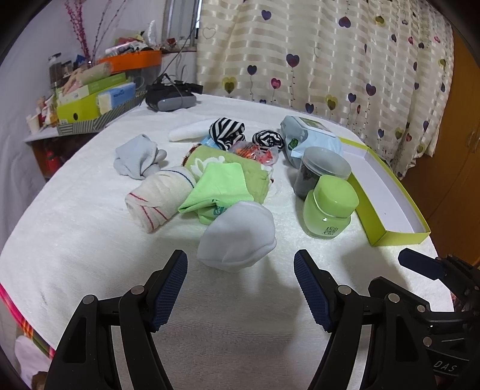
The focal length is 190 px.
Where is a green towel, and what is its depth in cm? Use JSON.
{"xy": [235, 158], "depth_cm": 22.4}
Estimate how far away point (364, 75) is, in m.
0.56
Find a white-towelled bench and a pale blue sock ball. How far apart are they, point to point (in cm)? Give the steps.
White-towelled bench: at (89, 240), depth ≈ 15.3 cm
Pale blue sock ball: at (236, 236), depth ≈ 13.1 cm
Offset in the image plane ≈ 16.5 cm
Depth offset = 15.3 − 13.1 = 2.2 cm
Total distance = √(offset in the image plane² + depth offset²) = √(16.5² + 2.2²) = 16.6 cm
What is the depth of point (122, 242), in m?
0.16
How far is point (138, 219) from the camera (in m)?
0.16
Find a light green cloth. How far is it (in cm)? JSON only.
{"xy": [218, 186], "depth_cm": 19.4}
